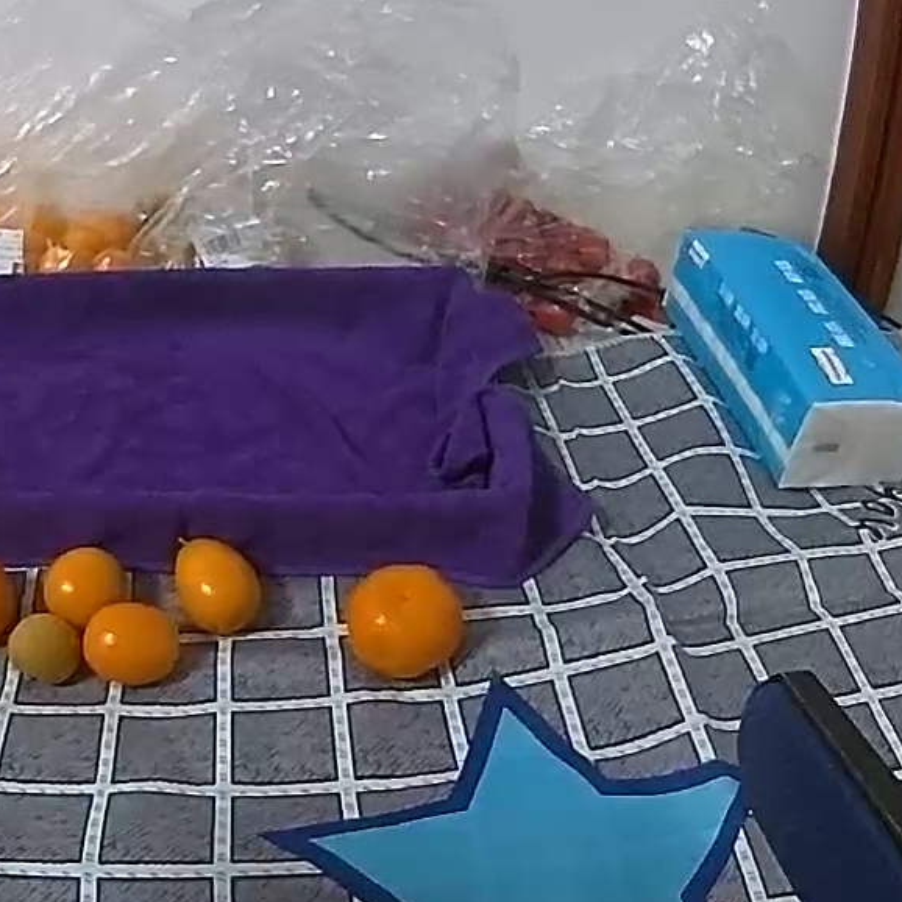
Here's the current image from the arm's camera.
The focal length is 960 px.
**Width of the large orange at (398, 615) please. Use cm. Tell me briefly.**
I'd estimate 4.2 centimeters.

